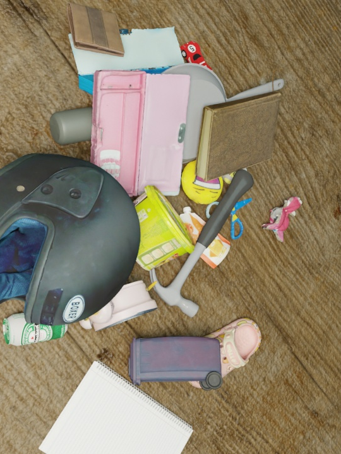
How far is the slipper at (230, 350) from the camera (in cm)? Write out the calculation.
Edges: (251, 319), (223, 376)
True size across the view ~ 12.4 cm
Size in the image = sqrt((251 - 223)**2 + (376 - 319)**2) = 64 px
Focal length ~ 580 px
Depth = focal length * true size / size in the image = 580 * 12.4 / 64 = 112.4 cm
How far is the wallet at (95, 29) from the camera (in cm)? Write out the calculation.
Edges: (70, 29), (119, 29)
True size across the view ~ 9.1 cm
Size in the image = 119 - 70 = 49 px
Depth = focal length * true size / size in the image = 580 * 9.1 / 49 = 107.7 cm
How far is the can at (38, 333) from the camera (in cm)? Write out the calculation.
Edges: (3, 336), (67, 325)
True size across the view ~ 10.9 cm
Size in the image = sqrt((67 - 3)**2 + (336 - 325)**2) = 65 px
Depth = focal length * true size / size in the image = 580 * 10.9 / 65 = 97.3 cm
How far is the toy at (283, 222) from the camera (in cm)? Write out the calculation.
Edges: (297, 196), (277, 239)
True size across the view ~ 10.3 cm
Size in the image = sqrt((297 - 277)**2 + (239 - 196)**2) = 47 px
Depth = focal length * true size / size in the image = 580 * 10.3 / 47 = 127.1 cm
